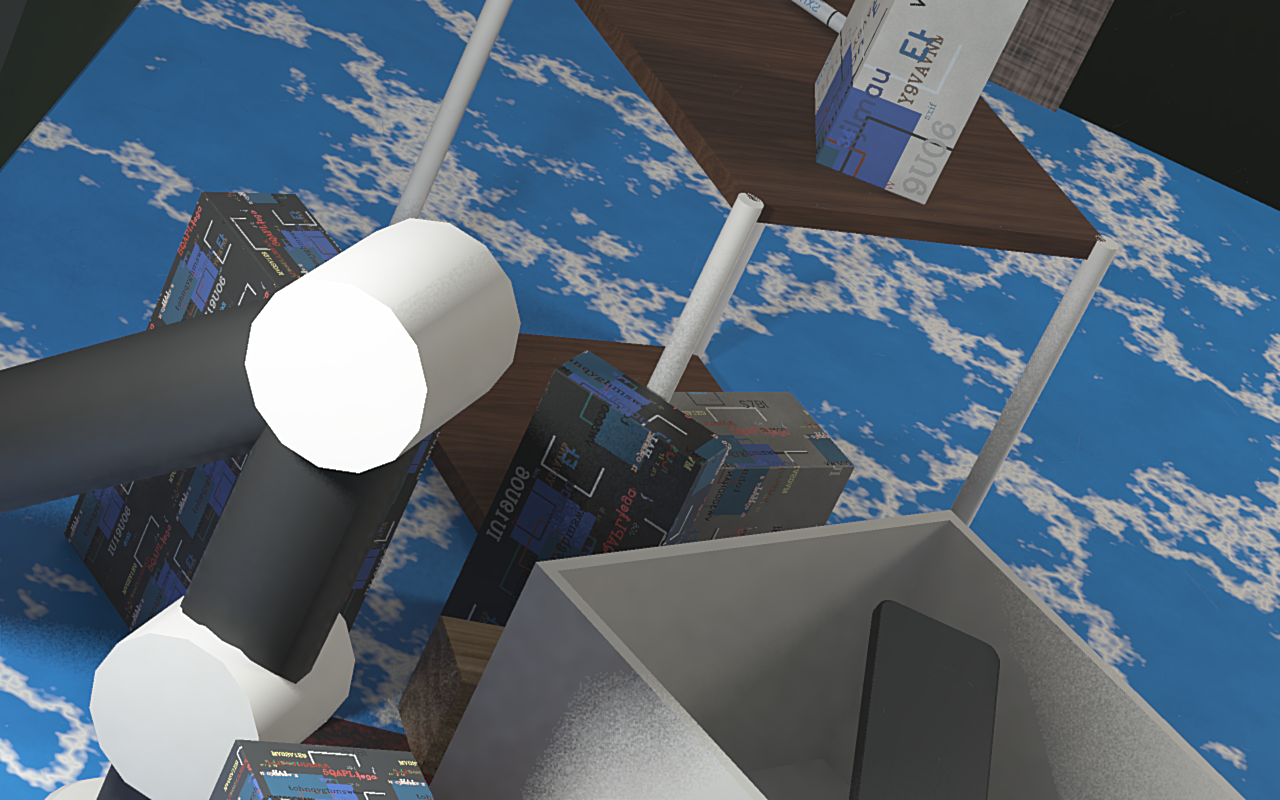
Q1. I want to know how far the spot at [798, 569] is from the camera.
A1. 6.8 ft

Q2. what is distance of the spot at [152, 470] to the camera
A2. 5.9 ft

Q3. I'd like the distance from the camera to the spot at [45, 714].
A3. 6.5 ft

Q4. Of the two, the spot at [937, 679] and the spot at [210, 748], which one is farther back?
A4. The spot at [937, 679]

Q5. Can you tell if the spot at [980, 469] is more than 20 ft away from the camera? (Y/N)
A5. N

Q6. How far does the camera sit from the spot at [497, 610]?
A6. 7.0 ft

